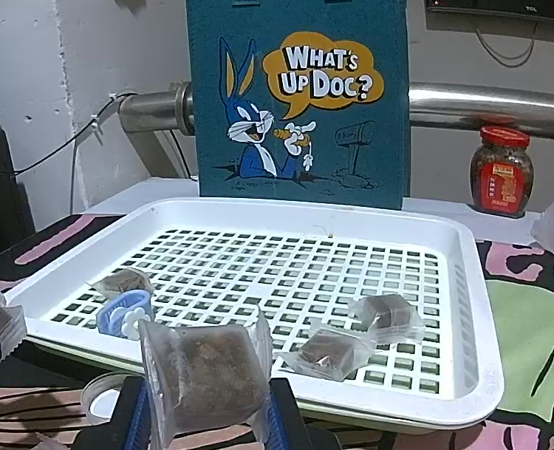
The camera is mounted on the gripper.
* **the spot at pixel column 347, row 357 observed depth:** 225 mm
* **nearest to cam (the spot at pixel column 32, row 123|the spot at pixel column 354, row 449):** the spot at pixel column 354, row 449
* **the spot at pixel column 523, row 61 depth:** 1396 mm
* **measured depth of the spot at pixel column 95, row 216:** 525 mm
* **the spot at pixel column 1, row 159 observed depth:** 555 mm
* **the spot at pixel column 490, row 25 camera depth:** 1390 mm
